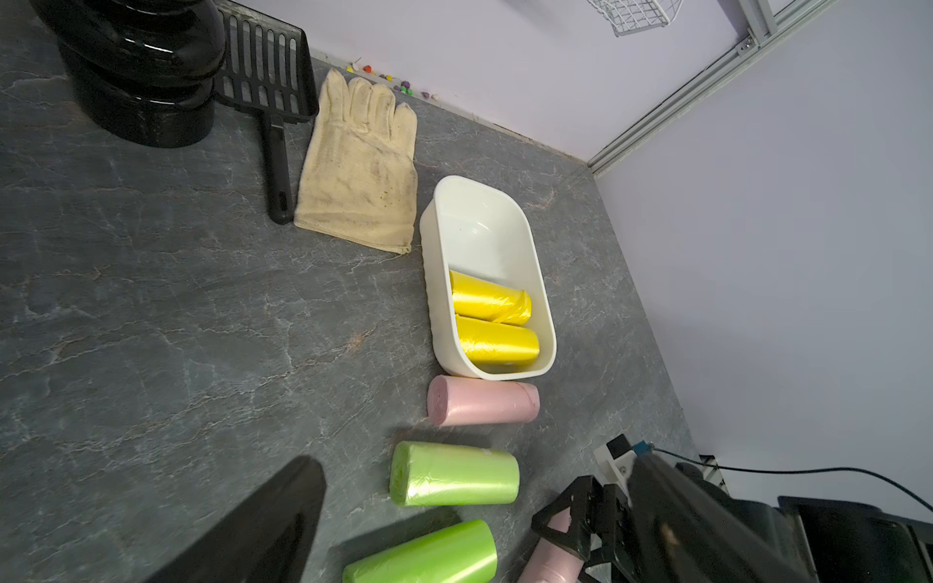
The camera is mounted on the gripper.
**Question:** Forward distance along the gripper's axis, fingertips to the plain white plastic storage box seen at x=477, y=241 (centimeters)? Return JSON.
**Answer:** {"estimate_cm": 41.2}

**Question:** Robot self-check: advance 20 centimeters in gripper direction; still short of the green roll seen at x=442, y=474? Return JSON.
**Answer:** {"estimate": false}

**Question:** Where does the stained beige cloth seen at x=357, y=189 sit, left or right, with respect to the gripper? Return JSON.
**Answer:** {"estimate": "left"}

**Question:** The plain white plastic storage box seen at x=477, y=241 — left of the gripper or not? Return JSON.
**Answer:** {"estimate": false}

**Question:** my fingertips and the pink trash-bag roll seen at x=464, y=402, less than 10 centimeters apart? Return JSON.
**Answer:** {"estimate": false}

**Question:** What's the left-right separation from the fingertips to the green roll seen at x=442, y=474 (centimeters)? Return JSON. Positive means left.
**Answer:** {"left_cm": 2.5}

